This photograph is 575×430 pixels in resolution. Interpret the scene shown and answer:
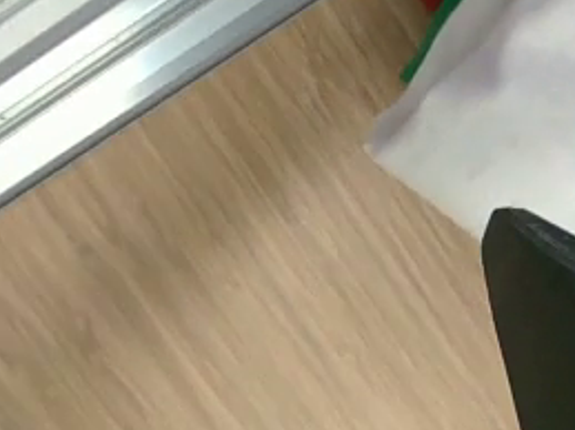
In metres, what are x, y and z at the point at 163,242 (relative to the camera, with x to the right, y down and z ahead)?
(-0.047, 0.010, 0.329)

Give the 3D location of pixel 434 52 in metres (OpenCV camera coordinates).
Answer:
(0.045, -0.050, 0.264)

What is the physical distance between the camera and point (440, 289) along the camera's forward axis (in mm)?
332

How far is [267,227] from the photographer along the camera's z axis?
0.327 meters

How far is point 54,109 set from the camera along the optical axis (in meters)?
0.322

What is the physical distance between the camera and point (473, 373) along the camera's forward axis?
1.118 feet

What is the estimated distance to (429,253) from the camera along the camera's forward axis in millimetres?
329

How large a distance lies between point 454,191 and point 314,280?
0.286 ft

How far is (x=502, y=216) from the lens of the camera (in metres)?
0.147

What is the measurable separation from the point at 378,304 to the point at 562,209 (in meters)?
0.099

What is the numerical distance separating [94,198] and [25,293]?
0.047m

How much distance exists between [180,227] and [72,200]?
4.2 centimetres

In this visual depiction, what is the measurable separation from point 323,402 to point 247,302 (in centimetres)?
4.9

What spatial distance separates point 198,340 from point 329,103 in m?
0.104

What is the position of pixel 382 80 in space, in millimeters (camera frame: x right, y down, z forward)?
(34, -48, 312)

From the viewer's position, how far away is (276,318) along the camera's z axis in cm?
33.6

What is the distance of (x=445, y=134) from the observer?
25.2cm

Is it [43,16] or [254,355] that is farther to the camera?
[254,355]

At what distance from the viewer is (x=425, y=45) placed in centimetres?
29.8
